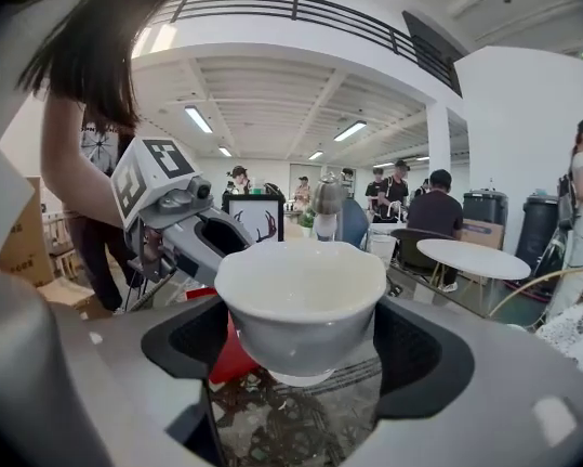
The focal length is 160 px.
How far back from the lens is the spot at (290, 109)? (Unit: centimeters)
272.7 centimeters

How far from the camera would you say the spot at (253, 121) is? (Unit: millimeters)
3264 millimeters

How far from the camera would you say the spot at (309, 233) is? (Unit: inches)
62.5 inches

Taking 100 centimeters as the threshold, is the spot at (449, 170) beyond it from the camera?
yep

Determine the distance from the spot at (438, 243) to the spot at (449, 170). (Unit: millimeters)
2009 millimeters

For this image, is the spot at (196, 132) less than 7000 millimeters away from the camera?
yep

